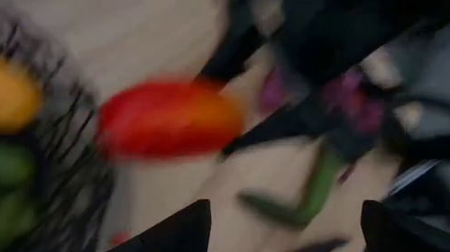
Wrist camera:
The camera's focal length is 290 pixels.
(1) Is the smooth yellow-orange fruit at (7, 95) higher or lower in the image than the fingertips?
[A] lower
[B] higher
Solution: [B]
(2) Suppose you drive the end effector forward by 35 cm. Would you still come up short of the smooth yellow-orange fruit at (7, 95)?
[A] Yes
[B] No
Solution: [B]
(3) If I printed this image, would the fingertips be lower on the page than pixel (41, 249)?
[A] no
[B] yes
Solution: [A]
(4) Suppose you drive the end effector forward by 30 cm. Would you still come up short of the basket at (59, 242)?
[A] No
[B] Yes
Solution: [A]
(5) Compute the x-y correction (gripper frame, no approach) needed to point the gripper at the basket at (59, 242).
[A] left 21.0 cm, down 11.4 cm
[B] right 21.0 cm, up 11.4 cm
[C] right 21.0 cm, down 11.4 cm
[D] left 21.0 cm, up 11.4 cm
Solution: [A]
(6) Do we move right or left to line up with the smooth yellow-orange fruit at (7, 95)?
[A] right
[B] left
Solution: [B]
